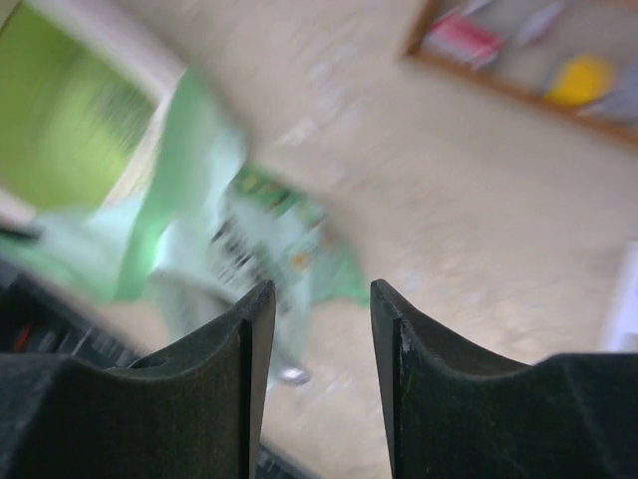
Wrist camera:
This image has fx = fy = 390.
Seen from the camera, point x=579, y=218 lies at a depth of 42.4 centimeters.
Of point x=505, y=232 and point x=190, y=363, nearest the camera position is point x=190, y=363.
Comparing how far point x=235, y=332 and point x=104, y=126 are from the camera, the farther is point x=104, y=126.
